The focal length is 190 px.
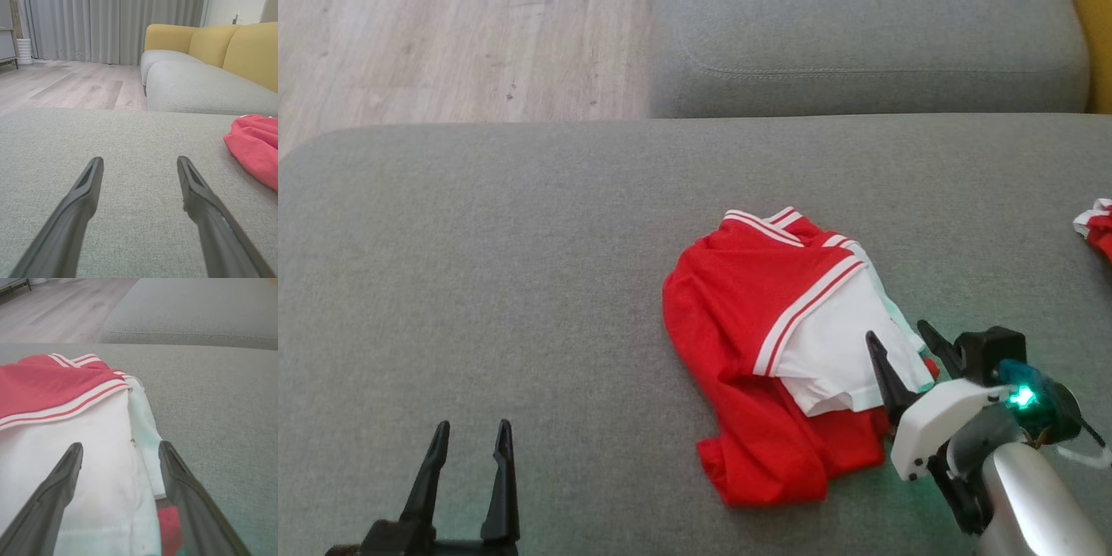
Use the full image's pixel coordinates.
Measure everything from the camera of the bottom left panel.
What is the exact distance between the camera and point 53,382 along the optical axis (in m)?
0.165

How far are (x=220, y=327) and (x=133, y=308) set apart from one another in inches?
9.33

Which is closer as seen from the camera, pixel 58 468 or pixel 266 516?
pixel 58 468

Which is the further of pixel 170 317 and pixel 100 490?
pixel 170 317

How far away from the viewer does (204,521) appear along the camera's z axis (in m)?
0.063

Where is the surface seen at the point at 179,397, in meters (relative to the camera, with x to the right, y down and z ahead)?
(0.045, -0.021, 0.220)

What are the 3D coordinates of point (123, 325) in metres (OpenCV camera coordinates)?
(-0.040, -0.235, 0.504)

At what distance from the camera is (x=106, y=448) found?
12.3 centimetres

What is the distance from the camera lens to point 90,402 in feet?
0.496

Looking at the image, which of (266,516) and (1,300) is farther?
(1,300)

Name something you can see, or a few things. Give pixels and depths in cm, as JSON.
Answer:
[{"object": "garment", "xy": [44, 432], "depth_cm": 12.8}]

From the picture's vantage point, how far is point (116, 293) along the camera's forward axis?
2038 millimetres

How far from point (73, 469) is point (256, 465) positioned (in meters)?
0.149

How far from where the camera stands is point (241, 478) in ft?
0.503

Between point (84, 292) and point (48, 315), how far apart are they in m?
0.755

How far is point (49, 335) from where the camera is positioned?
1.342 meters

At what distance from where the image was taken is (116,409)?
0.480ft

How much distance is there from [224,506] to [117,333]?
470mm
